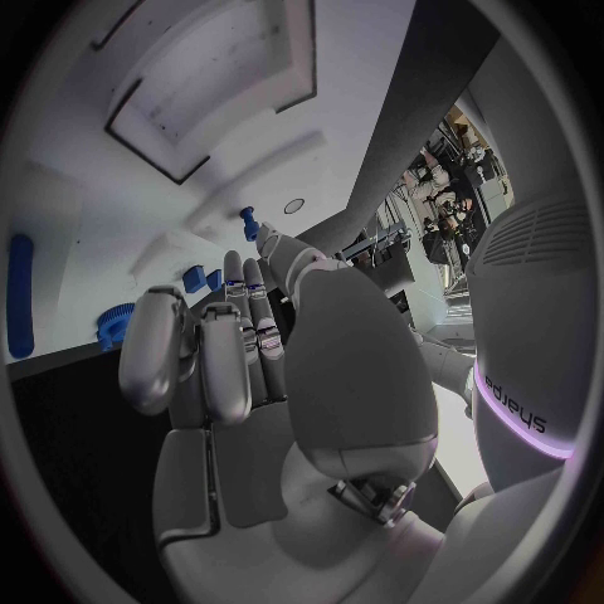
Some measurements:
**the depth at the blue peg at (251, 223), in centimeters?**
approx. 12.3 centimeters

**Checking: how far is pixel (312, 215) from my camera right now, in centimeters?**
approx. 21.8 centimeters

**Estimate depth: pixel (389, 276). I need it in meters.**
approx. 1.319 meters

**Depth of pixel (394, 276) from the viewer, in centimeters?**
approx. 130.4 centimeters

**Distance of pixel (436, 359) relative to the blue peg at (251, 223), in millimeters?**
approx. 546 millimeters

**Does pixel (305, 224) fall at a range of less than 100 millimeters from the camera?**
nope

